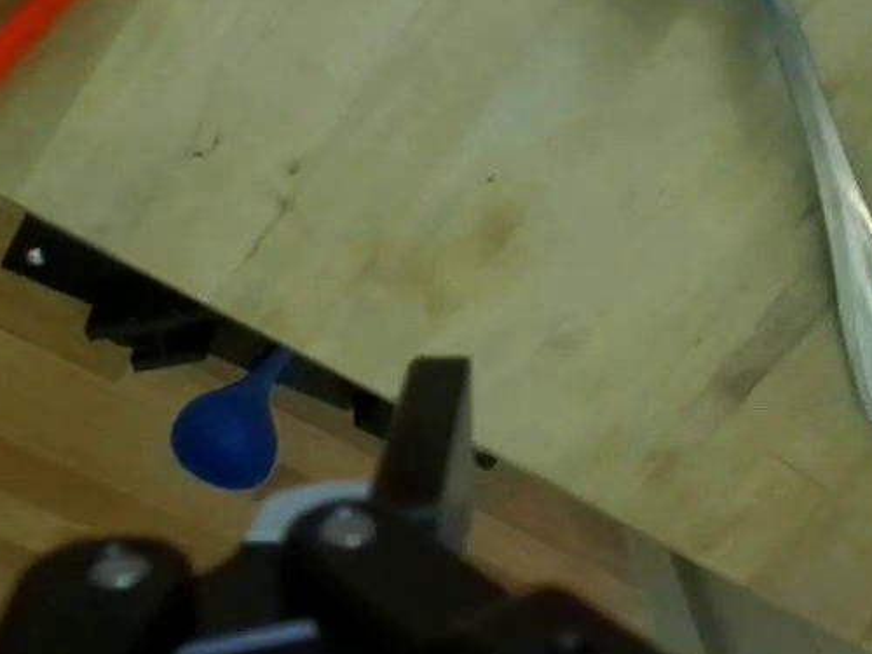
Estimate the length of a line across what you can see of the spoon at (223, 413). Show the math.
Actual size ~ 6.8 cm
Edge pixels: (183, 407), (273, 422)
Size in pixels = sqrt((273 - 183)**2 + (422 - 407)**2) = 91 px
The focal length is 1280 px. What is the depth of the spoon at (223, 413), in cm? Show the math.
Distance = focal length * actual size / size in pixels = 1280 * 6.8 / 91 = 95.6 cm
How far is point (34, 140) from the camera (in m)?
0.265
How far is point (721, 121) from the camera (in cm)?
28.9
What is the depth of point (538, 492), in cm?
144.0
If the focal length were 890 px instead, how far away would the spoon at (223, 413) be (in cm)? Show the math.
Distance = focal length * actual size / size in pixels = 890 * 6.8 / 91 = 66.5 cm
